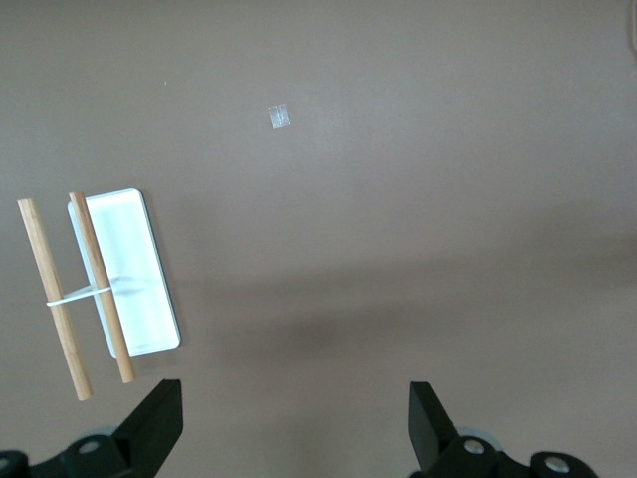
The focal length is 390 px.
- In which direction and by how much should the end effector translate sideways to align with the small pale scrap @ column 280, row 119?
- Looks like 47 millimeters left.
- how far is the small pale scrap @ column 280, row 119 off the gripper line vertically in the hand cam
- Looks like 200 millimeters up.
- Along the gripper's pointing direction, would the small pale scrap @ column 280, row 119 lie beyond a 300 millimeters advance? (Y/N)
- Y
